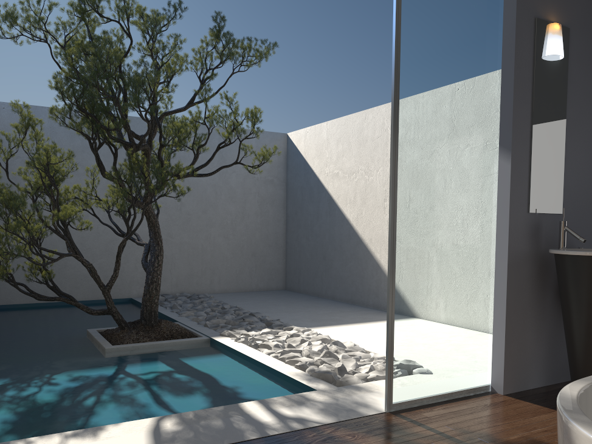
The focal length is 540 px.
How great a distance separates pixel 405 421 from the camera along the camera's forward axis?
2.99 m

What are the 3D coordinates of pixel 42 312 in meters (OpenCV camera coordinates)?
(-3.33, 1.19, 6.98)

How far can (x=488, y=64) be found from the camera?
358cm

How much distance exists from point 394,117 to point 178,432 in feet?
6.98

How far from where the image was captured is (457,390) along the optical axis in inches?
136

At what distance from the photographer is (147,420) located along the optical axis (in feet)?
9.71

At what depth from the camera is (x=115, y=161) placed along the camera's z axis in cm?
512

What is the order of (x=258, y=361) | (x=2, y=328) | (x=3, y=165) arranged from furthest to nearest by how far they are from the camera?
(x=3, y=165) → (x=2, y=328) → (x=258, y=361)

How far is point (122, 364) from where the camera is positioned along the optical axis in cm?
436

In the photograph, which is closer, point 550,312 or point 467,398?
point 467,398

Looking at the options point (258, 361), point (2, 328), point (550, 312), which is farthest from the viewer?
point (2, 328)

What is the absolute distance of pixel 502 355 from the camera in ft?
11.5

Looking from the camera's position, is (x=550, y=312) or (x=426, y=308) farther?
(x=550, y=312)

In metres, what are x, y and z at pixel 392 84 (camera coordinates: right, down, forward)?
(0.56, -0.79, 3.18)

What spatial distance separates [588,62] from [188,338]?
4107 mm

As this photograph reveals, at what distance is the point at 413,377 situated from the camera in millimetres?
3263

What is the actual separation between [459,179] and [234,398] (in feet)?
6.74

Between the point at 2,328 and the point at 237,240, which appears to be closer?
the point at 2,328

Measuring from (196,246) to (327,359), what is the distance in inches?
191

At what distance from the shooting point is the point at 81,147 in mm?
7831

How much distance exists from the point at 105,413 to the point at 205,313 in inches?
140

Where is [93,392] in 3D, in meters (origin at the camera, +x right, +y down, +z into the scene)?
(-1.39, 1.17, 3.62)

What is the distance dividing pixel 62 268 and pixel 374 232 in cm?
447
